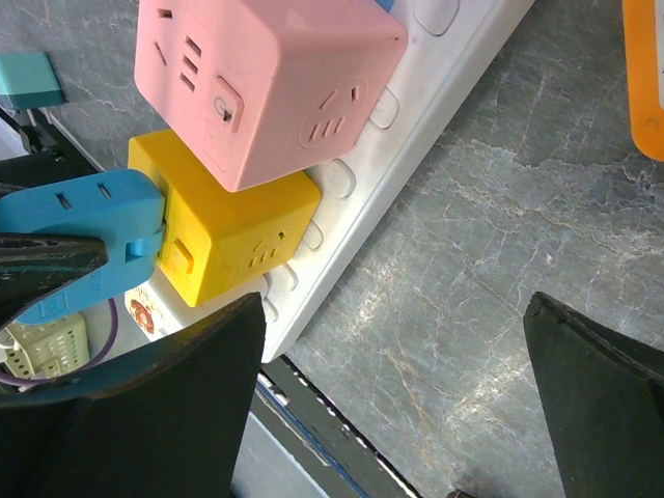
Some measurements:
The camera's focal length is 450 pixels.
Suppose you stand behind the camera facing the same way. Which shoulder, left or right, is the white power strip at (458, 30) farther from?
Answer: left
Trimming a strip off just one side edge, which side, left or right, would you crop to cut out the white power strip but keep the pink charger?
Answer: right
